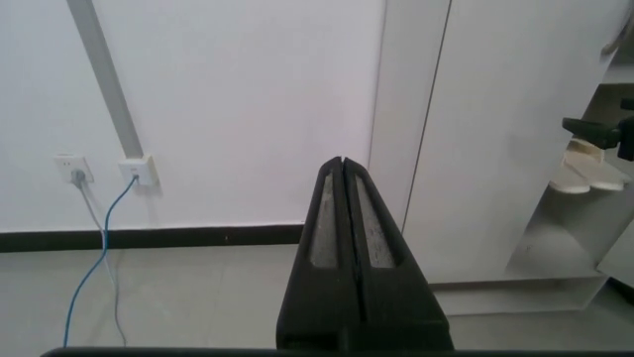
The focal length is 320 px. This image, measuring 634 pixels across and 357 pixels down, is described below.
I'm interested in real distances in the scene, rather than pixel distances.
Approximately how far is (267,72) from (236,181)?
27.2 cm

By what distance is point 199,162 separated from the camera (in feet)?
2.444

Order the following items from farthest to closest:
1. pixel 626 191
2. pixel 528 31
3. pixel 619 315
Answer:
pixel 619 315, pixel 626 191, pixel 528 31

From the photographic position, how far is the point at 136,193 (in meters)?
0.782

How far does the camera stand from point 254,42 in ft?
2.030

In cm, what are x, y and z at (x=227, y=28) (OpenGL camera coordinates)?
(-16.4, 28.8, -60.5)

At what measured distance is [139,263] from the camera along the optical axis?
835 millimetres

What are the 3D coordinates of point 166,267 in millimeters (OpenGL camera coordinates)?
(-379, -219, -824)

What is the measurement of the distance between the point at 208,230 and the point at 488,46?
2.387ft

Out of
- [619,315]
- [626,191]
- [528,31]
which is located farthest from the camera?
[619,315]

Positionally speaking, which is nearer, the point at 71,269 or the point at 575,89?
the point at 575,89

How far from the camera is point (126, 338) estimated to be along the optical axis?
0.690 meters

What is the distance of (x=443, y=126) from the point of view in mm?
453

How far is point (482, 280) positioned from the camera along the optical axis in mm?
674

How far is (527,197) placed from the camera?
54.7 centimetres

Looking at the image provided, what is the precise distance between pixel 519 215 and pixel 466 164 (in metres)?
0.175

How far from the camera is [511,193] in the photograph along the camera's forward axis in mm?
538

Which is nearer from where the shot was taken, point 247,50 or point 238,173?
point 247,50

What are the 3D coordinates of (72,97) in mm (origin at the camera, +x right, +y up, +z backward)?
(-492, 171, -652)

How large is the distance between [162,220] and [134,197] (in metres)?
0.090

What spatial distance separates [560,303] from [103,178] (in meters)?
1.127

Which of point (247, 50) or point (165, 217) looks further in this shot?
point (165, 217)

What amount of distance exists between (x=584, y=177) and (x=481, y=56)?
1.200ft
